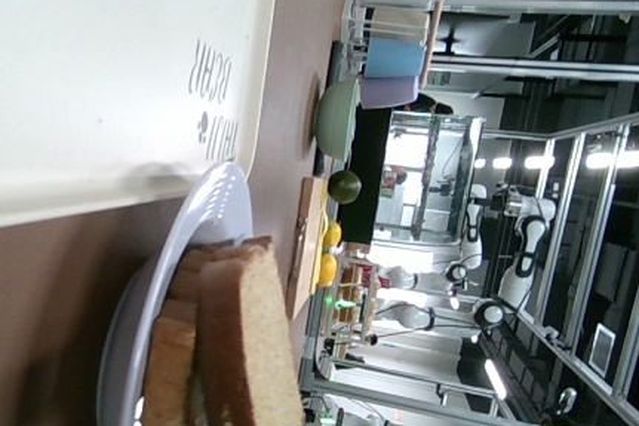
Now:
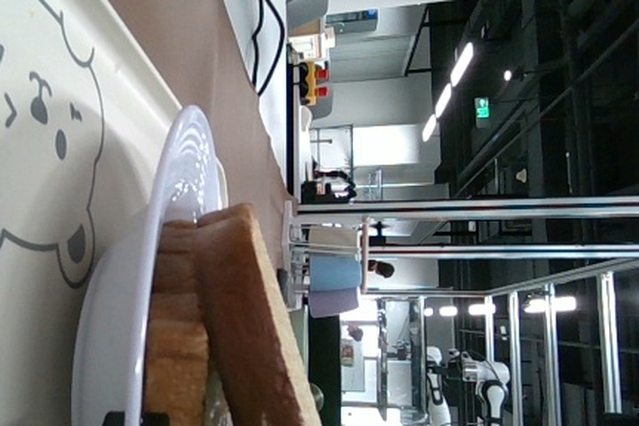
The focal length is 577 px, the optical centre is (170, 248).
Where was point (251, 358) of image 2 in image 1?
moved
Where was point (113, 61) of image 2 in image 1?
out of view
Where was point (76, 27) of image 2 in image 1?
out of view
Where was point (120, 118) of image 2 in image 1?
out of view
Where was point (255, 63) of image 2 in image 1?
out of view
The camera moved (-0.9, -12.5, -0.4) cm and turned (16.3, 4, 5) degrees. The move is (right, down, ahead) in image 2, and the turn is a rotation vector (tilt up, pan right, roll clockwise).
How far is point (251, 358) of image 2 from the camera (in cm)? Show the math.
Same point in image 1: it moved, so can't triangulate
Depth by eye ≈ 17.6 cm
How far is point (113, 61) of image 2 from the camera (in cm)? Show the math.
Same point in image 1: out of view, so can't triangulate
Depth by eye ≈ 25.9 cm
